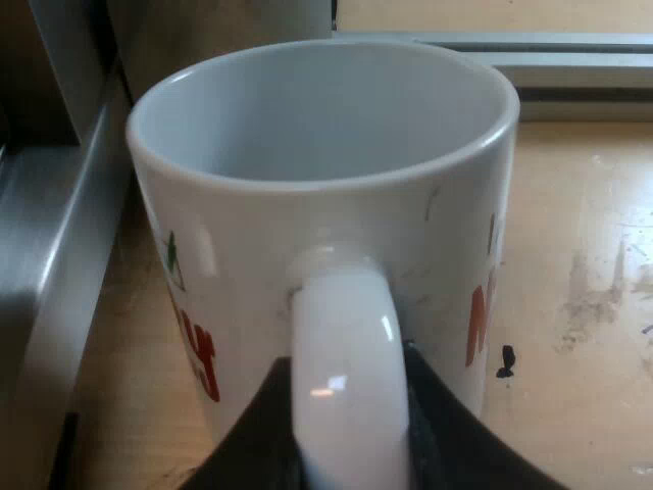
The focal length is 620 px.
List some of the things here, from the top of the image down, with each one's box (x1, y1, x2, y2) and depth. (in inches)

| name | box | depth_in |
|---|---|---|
| metal frame | [334, 32, 653, 121] | 11.0 |
| metal frame | [0, 63, 132, 489] | 7.3 |

